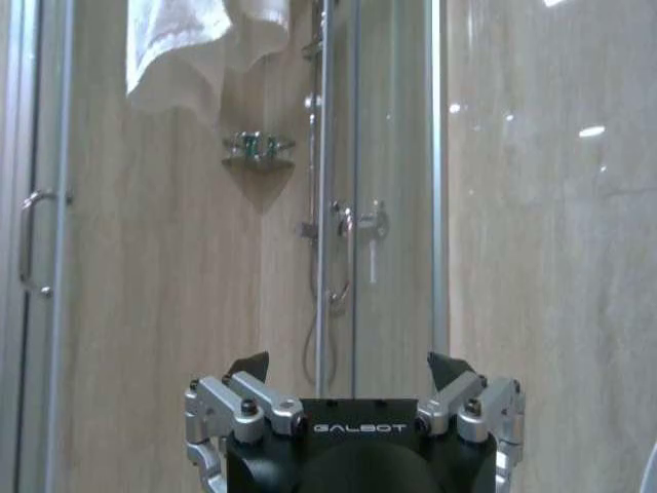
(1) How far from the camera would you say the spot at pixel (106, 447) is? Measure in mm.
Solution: 1075 mm
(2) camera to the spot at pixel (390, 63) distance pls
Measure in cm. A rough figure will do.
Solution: 98 cm
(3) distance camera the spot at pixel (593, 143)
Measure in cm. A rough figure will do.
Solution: 74 cm
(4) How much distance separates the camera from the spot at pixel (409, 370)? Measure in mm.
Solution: 1004 mm
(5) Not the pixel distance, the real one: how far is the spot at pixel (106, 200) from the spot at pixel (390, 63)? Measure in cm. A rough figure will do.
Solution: 97 cm
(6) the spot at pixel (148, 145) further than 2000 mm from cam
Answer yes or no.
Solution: no
